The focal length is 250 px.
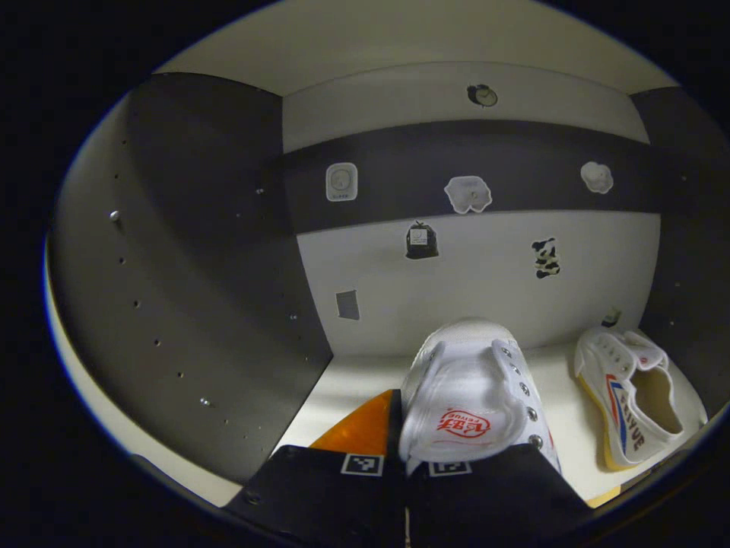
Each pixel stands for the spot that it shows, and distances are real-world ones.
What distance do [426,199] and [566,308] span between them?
0.771 ft

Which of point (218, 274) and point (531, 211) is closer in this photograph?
point (218, 274)

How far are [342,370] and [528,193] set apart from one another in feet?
1.116

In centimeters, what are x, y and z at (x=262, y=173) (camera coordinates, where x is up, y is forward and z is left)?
(11.6, 21.9, 11.1)

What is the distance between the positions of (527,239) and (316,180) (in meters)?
0.243

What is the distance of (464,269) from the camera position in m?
0.247

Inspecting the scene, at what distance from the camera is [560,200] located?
0.186 metres

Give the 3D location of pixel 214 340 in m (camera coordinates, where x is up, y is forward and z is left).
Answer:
(-0.056, 0.155, 0.118)

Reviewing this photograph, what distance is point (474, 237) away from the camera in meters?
0.231

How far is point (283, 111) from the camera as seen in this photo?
0.228 m

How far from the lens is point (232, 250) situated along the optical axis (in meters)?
0.187

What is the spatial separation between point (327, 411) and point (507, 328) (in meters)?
0.250

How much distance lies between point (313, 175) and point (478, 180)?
0.178 metres

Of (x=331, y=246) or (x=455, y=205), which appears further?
(x=331, y=246)

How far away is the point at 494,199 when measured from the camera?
21.0 cm

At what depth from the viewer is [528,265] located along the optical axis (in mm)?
224

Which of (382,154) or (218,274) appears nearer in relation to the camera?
(218,274)

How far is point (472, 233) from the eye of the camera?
231 mm

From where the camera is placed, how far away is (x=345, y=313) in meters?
0.308

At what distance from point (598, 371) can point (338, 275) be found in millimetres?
317

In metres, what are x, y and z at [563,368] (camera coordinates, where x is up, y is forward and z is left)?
(-0.138, 0.206, -0.240)
